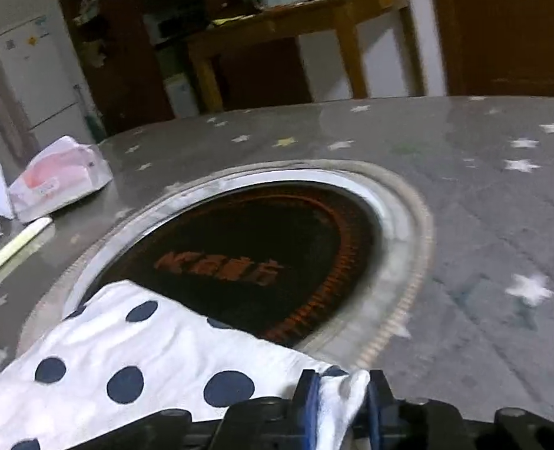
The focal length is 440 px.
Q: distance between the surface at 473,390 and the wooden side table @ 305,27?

I get 1.503 meters.

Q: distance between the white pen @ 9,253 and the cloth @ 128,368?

I get 0.396 meters.

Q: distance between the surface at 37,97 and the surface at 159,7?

I get 1.334 meters.

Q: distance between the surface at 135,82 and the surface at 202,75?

I get 1.865 meters.

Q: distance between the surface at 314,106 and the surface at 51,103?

I get 3.131 meters.

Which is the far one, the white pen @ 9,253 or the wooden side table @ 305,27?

I'd go with the wooden side table.

